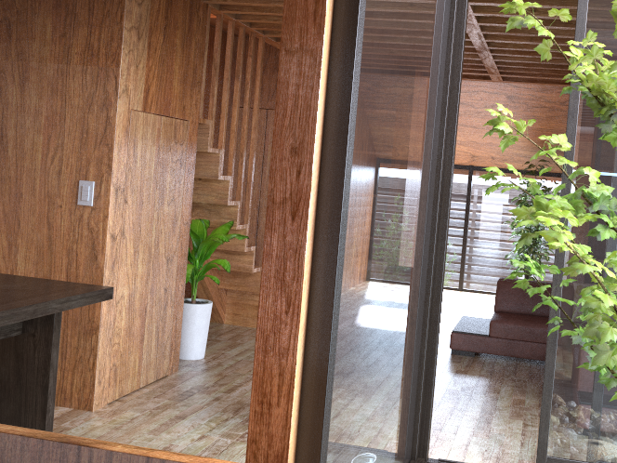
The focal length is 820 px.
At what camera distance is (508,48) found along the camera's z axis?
562cm

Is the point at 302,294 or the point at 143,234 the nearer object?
the point at 302,294

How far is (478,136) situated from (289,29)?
7881 millimetres

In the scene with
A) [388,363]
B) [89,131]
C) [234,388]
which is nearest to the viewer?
[388,363]

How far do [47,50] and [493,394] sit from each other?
3.32 m

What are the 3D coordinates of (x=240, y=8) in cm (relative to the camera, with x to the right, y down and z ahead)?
(-44, -142, 527)

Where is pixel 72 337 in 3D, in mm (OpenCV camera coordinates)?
(-1200, 537, 4381)

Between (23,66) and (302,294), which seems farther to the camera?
(23,66)

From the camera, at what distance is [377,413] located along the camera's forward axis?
116 inches

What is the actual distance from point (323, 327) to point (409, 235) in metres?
1.40

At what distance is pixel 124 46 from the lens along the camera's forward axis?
426 centimetres

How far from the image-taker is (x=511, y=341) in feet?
20.4

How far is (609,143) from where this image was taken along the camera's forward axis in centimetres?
361

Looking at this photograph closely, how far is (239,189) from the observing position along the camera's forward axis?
240 inches

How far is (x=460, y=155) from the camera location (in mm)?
9858

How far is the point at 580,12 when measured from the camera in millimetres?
3603

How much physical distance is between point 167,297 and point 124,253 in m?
0.65

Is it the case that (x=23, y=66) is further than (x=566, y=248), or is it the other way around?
(x=23, y=66)

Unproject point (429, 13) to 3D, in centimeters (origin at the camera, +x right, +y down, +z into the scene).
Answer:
(48, -86, 319)

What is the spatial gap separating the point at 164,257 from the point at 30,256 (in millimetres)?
792

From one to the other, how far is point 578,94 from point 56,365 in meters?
2.64

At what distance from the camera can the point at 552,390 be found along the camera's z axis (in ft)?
12.2

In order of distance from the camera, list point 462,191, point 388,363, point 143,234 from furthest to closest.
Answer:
point 462,191 > point 143,234 > point 388,363
